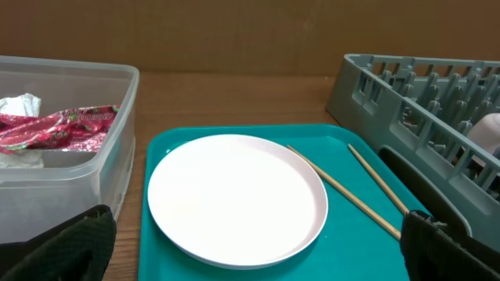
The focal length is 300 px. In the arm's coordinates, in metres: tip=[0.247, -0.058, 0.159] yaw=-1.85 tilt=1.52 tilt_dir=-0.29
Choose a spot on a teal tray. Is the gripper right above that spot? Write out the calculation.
Teal tray: at (354, 252)
Spot straight below the gripper: below the picture
Offset right in the picture: about 0.121 m
Offset up in the picture: about 0.122 m
Picture right, in the arm's axes = (cos(yaw), sin(yaw)) = (cos(-1.85), sin(-1.85)) = (-0.276, -0.961)
Picture up, in the arm's axes = (-sin(yaw), cos(yaw)) = (0.961, -0.276)
Move = offset right * picture right + offset up * picture up = 0.121 * (-0.276, -0.961) + 0.122 * (0.961, -0.276) = (0.084, -0.150) m
Target = tip + move = (0.247, -0.058) + (0.084, -0.150) = (0.331, -0.208) m
Length of the move = sqrt(0.084^2 + (-0.150)^2) = 0.172 m
Lined up (within 0.02 m)? 0.172 >= 0.02, so no
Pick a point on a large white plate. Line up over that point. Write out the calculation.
Large white plate: at (238, 201)
Spot straight below the gripper: below the picture
Offset right in the picture: about 0.005 m
Offset up in the picture: about 0.169 m
Picture right, in the arm's axes = (cos(yaw), sin(yaw)) = (cos(-1.85), sin(-1.85)) = (-0.276, -0.961)
Picture up, in the arm's axes = (-sin(yaw), cos(yaw)) = (0.961, -0.276)
Move = offset right * picture right + offset up * picture up = 0.005 * (-0.276, -0.961) + 0.169 * (0.961, -0.276) = (0.161, -0.051) m
Target = tip + move = (0.247, -0.058) + (0.161, -0.051) = (0.408, -0.109) m
Length of the move = sqrt(0.161^2 + (-0.051)^2) = 0.169 m
Already lined up (within 0.02 m)? 0.169 >= 0.02, so no
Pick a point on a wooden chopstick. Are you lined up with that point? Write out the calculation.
Wooden chopstick: at (342, 189)
Spot straight below the gripper: below the picture
Offset right in the picture: about 0.126 m
Offset up in the picture: about 0.206 m
Picture right, in the arm's axes = (cos(yaw), sin(yaw)) = (cos(-1.85), sin(-1.85)) = (-0.276, -0.961)
Picture up, in the arm's axes = (-sin(yaw), cos(yaw)) = (0.961, -0.276)
Move = offset right * picture right + offset up * picture up = 0.126 * (-0.276, -0.961) + 0.206 * (0.961, -0.276) = (0.163, -0.178) m
Target = tip + move = (0.247, -0.058) + (0.163, -0.178) = (0.410, -0.236) m
Length of the move = sqrt(0.163^2 + (-0.178)^2) = 0.241 m
Lined up (within 0.02 m)? 0.241 >= 0.02, so no
